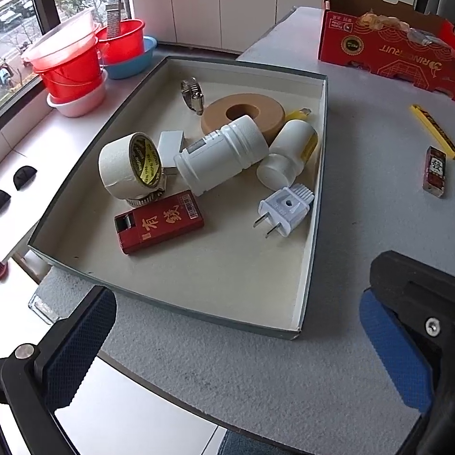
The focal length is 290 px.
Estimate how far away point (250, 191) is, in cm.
25.2
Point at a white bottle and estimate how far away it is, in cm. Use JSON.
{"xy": [290, 152], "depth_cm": 23.4}
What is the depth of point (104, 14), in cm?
126.0
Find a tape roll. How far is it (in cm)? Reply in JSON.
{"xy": [129, 167], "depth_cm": 19.5}
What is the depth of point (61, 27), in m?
0.975
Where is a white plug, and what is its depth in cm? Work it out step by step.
Pixel: (285, 209)
Edges: (269, 196), (298, 225)
Size in pixels = √((298 - 269)² + (225 - 196)²) = 41 px
True size ≈ 3.1 cm
Depth = focal length · true size / size in pixels = 290 · 3.1 / 41 = 21.9 cm
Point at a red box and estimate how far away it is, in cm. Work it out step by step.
Pixel: (159, 221)
Edges: (117, 236), (197, 207)
Size in pixels = √((197 - 117)² + (236 - 207)²) = 85 px
True size ≈ 6.8 cm
Depth = focal length · true size / size in pixels = 290 · 6.8 / 85 = 23.2 cm
